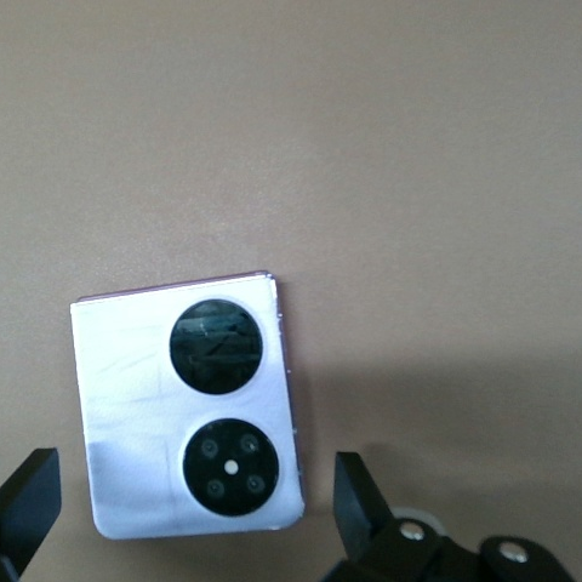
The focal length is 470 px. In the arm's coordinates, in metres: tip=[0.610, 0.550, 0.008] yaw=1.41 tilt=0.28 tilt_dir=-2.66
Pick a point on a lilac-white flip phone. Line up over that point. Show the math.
Lilac-white flip phone: at (189, 415)
Going straight down, the gripper lands at: (201, 463)
Offset right in the image ≈ -0.003 m
Offset up in the image ≈ 0.018 m
Image right, in the arm's axes = (cos(yaw), sin(yaw)) = (cos(1.41), sin(1.41)) = (0.160, 0.987)
Image up, in the arm's axes = (-sin(yaw), cos(yaw)) = (-0.987, 0.160)
Move = offset right * image right + offset up * image up = -0.003 * (0.160, 0.987) + 0.018 * (-0.987, 0.160) = (-0.018, 0.000) m
Target = tip + move = (0.610, 0.550) + (-0.018, 0.000) = (0.592, 0.550) m
Length of the move = sqrt((-0.018)^2 + 0.000^2) = 0.018 m
Lined up before moving (within 0.02 m)? 0.018 < 0.02, so yes
